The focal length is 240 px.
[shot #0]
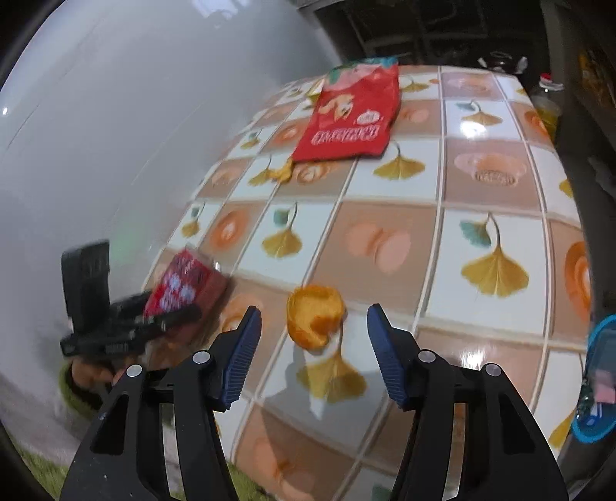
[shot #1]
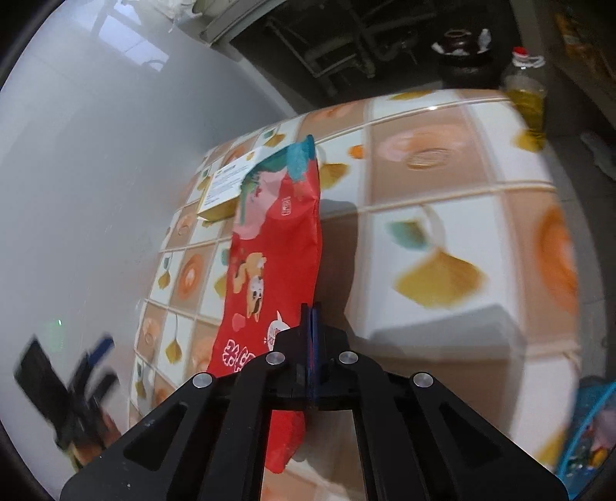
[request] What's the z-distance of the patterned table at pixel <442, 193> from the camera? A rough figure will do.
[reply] In this image, the depth of the patterned table at pixel <442, 193> is roughly 14 centimeters.
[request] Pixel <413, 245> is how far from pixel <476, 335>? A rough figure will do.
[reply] From pixel <476, 335> to pixel <413, 245> it is 7 centimeters.
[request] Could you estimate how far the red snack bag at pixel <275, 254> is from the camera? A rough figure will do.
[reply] Along the camera's viewing axis, the red snack bag at pixel <275, 254> is 15 centimeters out.
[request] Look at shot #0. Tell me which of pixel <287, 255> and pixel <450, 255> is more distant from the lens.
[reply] Of pixel <287, 255> and pixel <450, 255>, the more remote from the camera is pixel <287, 255>.
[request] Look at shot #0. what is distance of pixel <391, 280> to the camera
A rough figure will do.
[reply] Pixel <391, 280> lies at roughly 16 centimeters from the camera.
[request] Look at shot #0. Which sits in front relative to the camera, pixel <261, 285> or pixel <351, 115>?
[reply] Comparing pixel <261, 285> with pixel <351, 115>, the nearer to the camera is pixel <261, 285>.
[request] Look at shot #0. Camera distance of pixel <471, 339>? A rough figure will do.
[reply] The z-distance from the camera to pixel <471, 339> is 12 centimeters.
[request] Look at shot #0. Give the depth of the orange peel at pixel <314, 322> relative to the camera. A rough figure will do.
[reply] The range from the camera to the orange peel at pixel <314, 322> is 16 centimeters.
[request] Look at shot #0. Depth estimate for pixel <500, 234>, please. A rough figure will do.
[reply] The distance from the camera to pixel <500, 234> is 14 centimeters.
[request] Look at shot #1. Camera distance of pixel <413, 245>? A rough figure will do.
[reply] The z-distance from the camera to pixel <413, 245> is 14 centimeters.
